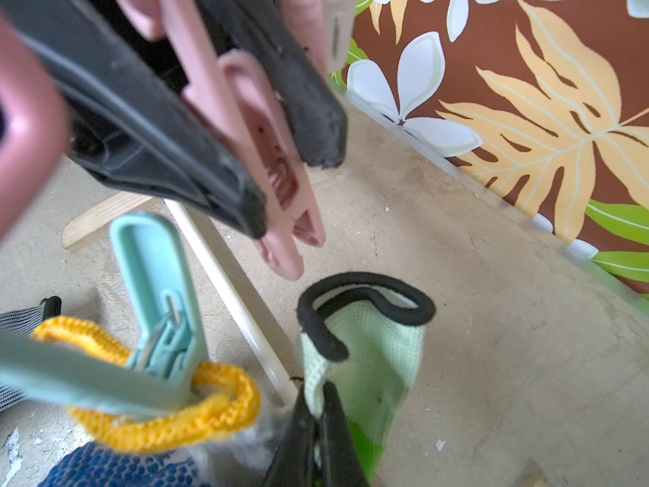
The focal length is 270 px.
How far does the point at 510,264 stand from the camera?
0.29m

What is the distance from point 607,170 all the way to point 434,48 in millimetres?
209

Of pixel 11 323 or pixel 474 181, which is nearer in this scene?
pixel 11 323

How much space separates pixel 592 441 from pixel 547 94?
28.2cm

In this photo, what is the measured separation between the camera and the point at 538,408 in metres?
0.23

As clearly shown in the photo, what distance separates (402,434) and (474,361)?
0.09 m

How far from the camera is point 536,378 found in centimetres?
24.2

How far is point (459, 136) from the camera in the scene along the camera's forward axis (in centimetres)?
35.7

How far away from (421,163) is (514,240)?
0.13 m

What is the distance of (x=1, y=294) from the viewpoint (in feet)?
0.85

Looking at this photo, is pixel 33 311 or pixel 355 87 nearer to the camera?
pixel 33 311

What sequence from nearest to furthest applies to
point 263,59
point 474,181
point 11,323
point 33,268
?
point 263,59, point 11,323, point 33,268, point 474,181

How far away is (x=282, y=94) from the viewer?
0.197ft

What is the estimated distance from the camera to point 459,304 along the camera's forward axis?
0.27 metres

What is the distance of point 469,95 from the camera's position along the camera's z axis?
0.32 meters

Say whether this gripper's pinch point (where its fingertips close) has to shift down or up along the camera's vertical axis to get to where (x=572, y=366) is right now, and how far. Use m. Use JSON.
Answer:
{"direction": "down", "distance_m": 0.051}

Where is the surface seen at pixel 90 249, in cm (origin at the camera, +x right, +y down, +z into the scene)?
(-25.3, 0.6, 28.5)

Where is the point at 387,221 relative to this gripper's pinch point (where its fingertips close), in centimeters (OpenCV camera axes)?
(7.4, -7.4, 21.7)

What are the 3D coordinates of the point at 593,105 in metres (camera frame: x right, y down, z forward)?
(0.237, -0.113, 0.248)

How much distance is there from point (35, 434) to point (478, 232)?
440 millimetres

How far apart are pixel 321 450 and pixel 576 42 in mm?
337

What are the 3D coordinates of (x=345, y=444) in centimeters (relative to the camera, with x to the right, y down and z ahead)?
(0.5, 4.6, 6.8)

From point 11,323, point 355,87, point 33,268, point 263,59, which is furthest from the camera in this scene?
point 355,87

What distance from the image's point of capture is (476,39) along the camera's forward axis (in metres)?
0.28

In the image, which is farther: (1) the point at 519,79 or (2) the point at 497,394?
(1) the point at 519,79

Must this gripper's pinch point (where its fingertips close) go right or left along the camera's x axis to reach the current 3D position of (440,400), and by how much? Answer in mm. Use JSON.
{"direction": "right", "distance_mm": 99}

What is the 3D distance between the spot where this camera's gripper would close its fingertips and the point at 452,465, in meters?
0.19
